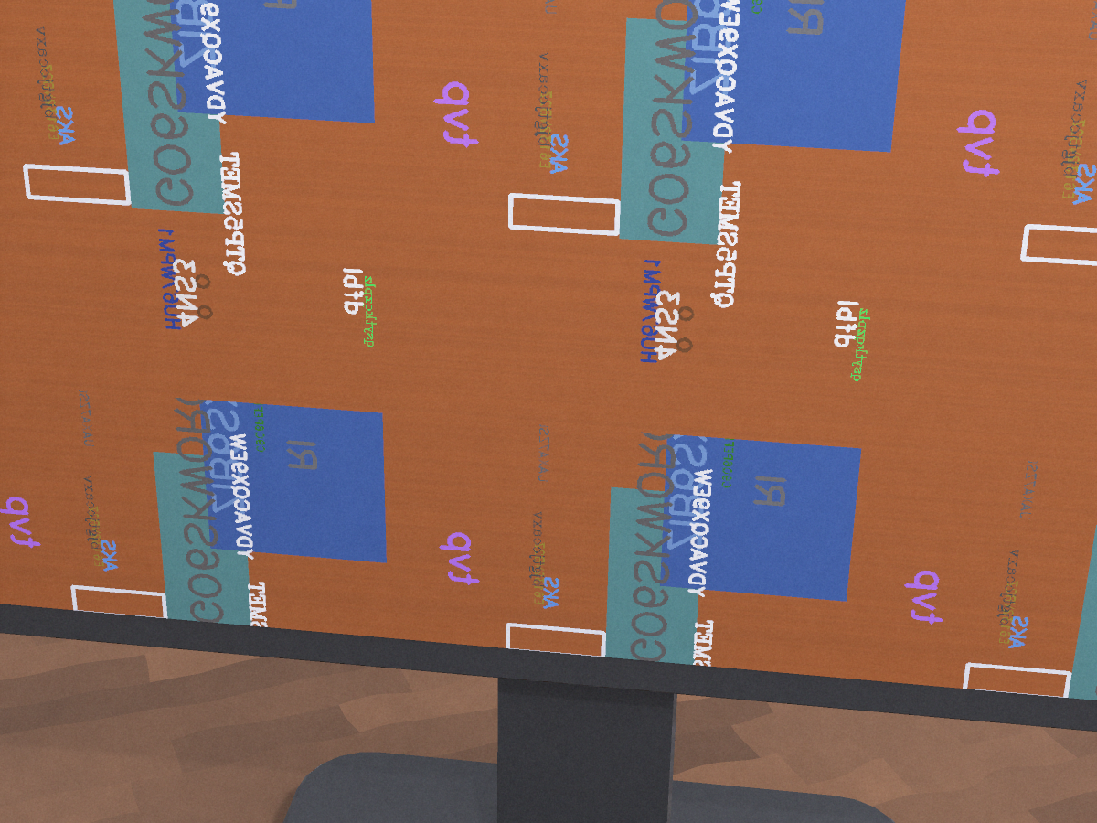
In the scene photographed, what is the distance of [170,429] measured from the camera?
0.551m

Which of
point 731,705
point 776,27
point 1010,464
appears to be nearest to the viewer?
point 776,27

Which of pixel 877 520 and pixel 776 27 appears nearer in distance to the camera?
pixel 776 27

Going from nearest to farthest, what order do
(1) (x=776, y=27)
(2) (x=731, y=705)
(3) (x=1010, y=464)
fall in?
(1) (x=776, y=27), (3) (x=1010, y=464), (2) (x=731, y=705)

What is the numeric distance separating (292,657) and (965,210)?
0.245 m

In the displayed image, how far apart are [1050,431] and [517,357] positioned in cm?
14.8

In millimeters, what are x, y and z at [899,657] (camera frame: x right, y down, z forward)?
(103, 72, 551)

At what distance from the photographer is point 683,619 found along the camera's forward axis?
556mm

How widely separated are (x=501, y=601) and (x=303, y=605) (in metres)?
0.062

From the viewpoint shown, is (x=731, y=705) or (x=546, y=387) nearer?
(x=546, y=387)

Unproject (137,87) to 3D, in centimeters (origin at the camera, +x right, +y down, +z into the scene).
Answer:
(-11.1, -8.7, 50.6)

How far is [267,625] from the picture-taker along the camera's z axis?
0.577 m

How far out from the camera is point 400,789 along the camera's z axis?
682 millimetres

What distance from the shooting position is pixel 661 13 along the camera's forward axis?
47.8cm

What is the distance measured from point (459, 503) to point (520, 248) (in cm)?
8.3

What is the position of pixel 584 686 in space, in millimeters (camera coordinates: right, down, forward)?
(11, 85, 583)

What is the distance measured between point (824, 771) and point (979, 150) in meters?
0.307

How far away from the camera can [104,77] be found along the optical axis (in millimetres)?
506

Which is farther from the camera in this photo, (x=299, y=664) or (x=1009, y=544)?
(x=299, y=664)

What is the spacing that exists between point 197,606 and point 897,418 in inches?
8.68

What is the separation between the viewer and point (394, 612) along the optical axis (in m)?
0.569

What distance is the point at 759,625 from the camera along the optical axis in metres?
0.553

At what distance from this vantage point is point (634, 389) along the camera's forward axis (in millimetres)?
525
